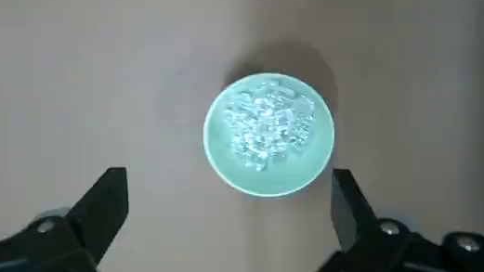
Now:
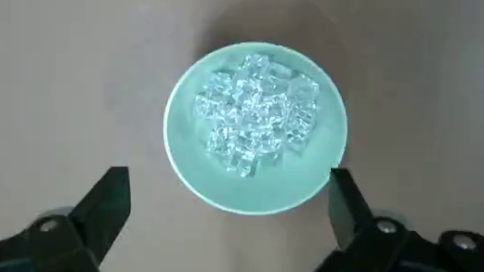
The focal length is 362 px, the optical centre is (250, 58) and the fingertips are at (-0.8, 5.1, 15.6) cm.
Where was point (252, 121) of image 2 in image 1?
[266, 128]
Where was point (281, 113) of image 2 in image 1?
[287, 123]
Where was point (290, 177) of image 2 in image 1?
[293, 170]
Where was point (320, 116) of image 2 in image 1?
[315, 126]
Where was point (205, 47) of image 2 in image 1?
[232, 74]
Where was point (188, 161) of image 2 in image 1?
[219, 157]
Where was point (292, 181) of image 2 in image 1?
[294, 173]
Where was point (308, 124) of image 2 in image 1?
[307, 132]
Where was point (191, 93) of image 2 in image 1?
[222, 108]
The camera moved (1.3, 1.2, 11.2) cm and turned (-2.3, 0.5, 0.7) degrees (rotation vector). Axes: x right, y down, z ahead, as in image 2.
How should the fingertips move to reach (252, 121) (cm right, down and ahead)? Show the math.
Same point in image 1: (266, 128)
Lens distortion: small
Without the rotation = (266, 128) rotated by (2.3, -0.5, -0.7) degrees = (263, 113)
Shift in x = 263 - 252 = 11 px
Pixels from centre = 263 - 250 = 13 px
Depth = (focal length * move right - pixels from centre * move ahead) / shift = (362 * 1.3 - 13 * 11.2) / 11 = (470.6 - 145.6) / 11 = 325 / 11 = 29.5 cm
Right of the camera = (x - centre x) * depth / focal length = (252 - 250) * 29.5 / 362 = 0.2 cm
Down from the camera = (y - centre y) * depth / focal length = (121 - 58) * 29.5 / 362 = 5.1 cm
Offset = (right, down, depth) - fingertips = (0.2, 5.1, 29.5) - (-0.8, 5.1, 15.6) = (1.0, 0.0, 13.9) cm
Between the fingers? no
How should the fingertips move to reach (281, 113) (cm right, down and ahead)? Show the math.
Same point in image 1: (287, 123)
Lens distortion: small
Without the rotation = (287, 123) rotated by (2.3, -0.5, -0.7) degrees = (284, 108)
Shift in y = 108 - 113 = -5 px, too small to triangulate
Depth ≈ 29.1 cm
Right of the camera = (x - centre x) * depth / focal length = (281 - 250) * 29.1 / 362 = 2.5 cm
Down from the camera = (y - centre y) * depth / focal length = (113 - 58) * 29.1 / 362 = 4.4 cm
Offset = (right, down, depth) - fingertips = (2.5, 4.4, 29.1) - (-0.8, 5.1, 15.6) = (3.3, -0.7, 13.5) cm
Between the fingers? no
